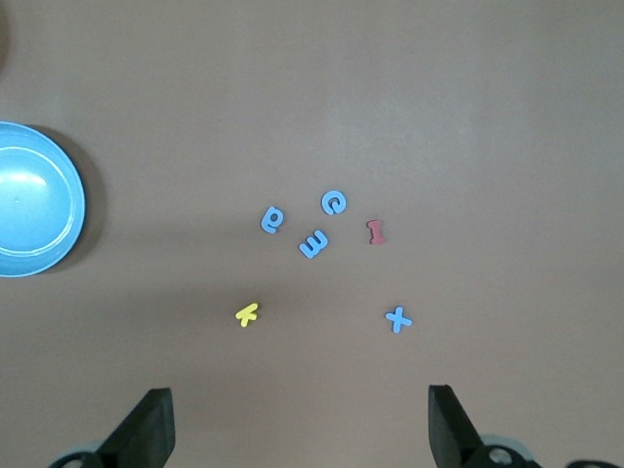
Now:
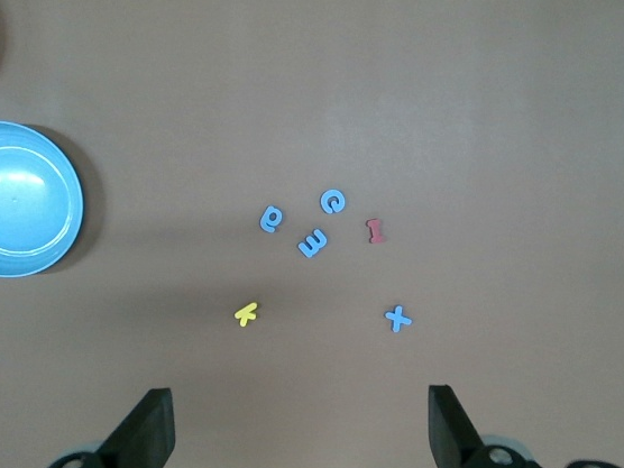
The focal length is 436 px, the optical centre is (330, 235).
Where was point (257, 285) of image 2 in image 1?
[258, 286]
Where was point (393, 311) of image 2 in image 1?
[393, 312]
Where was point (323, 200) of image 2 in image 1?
[324, 201]
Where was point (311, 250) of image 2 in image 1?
[312, 251]
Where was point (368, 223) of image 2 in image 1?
[369, 224]
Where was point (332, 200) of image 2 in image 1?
[333, 201]
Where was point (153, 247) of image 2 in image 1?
[154, 247]
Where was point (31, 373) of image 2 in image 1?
[33, 373]
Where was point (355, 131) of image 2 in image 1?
[356, 133]
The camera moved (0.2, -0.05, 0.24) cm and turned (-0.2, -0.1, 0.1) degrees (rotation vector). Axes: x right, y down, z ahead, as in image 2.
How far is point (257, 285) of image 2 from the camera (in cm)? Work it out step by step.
Same point in image 1: (258, 286)
Lens distortion: small
Corrected for the turn = (258, 286) rotated by (0.2, 0.1, -0.1) degrees = (259, 285)
Disparity in x = 259 - 257 = 2 px, too small to triangulate
Estimated depth: about 59.4 cm
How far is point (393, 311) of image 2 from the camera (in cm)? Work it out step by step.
Same point in image 1: (393, 312)
Lens distortion: small
Corrected for the turn = (393, 312) rotated by (0.2, 0.1, -0.1) degrees = (394, 310)
Disparity in x = 394 - 393 = 1 px, too small to triangulate
Estimated depth: about 60.4 cm
